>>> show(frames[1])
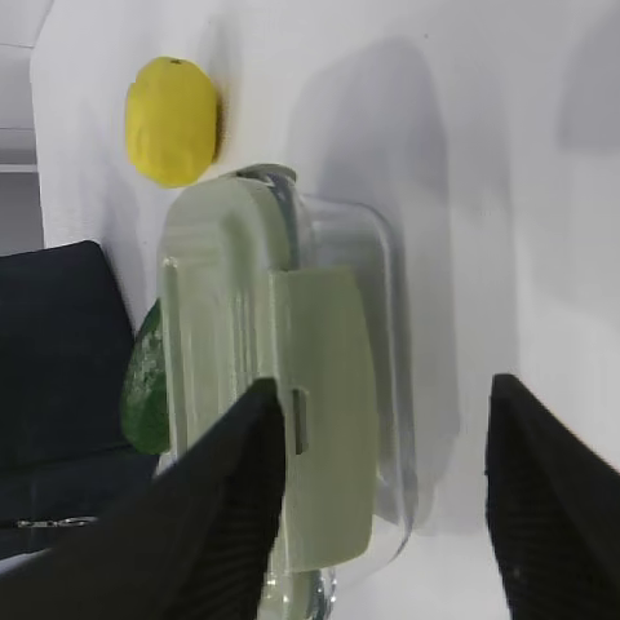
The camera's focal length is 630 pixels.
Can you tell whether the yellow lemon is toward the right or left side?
left
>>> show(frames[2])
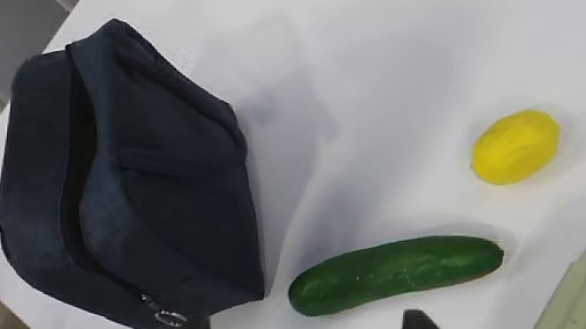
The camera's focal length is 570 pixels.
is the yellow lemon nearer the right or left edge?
right
